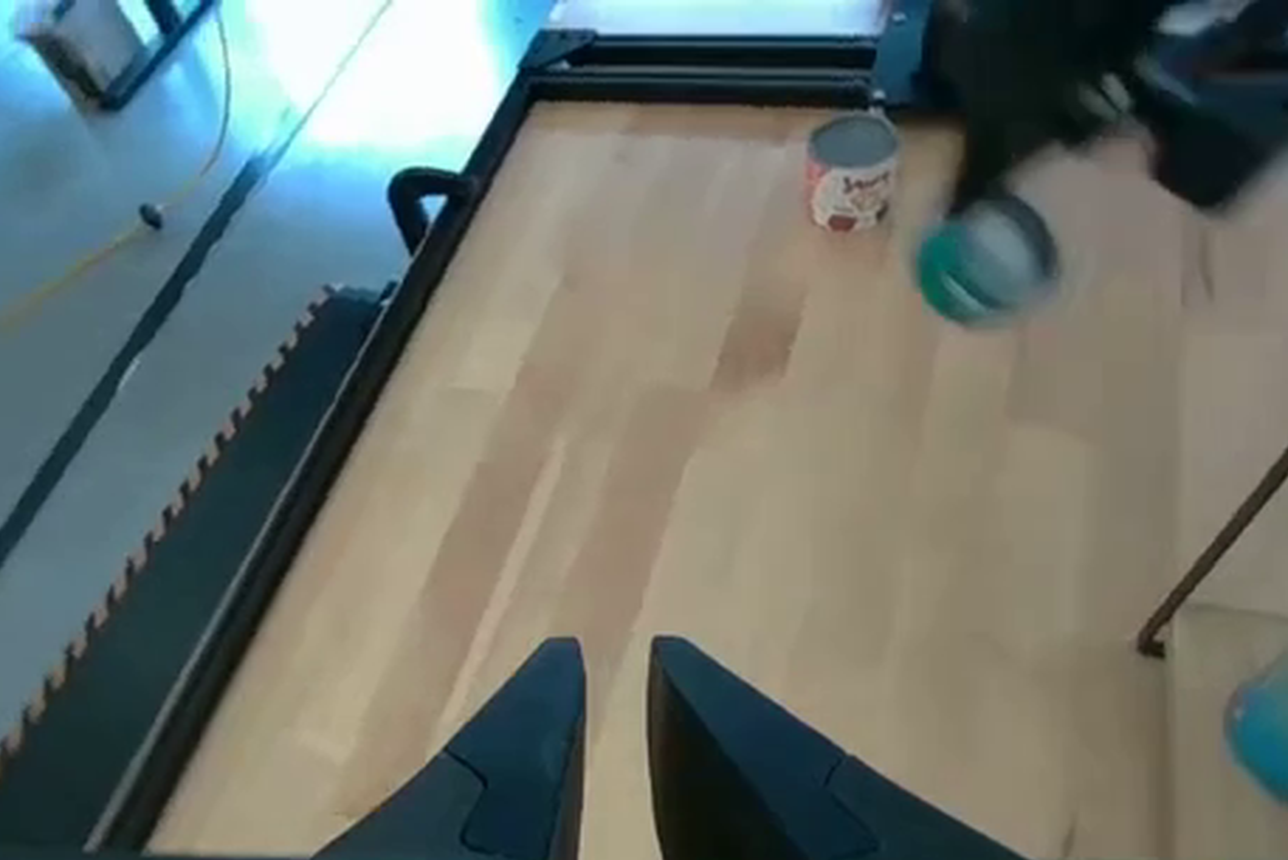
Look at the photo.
Question: Does the red-and-white labelled can @ column 852, row 179 measure wider than 3.8 inches across?
Answer: no

Question: The red-and-white labelled can @ column 852, row 179 — depth?
Answer: around 25.6 inches

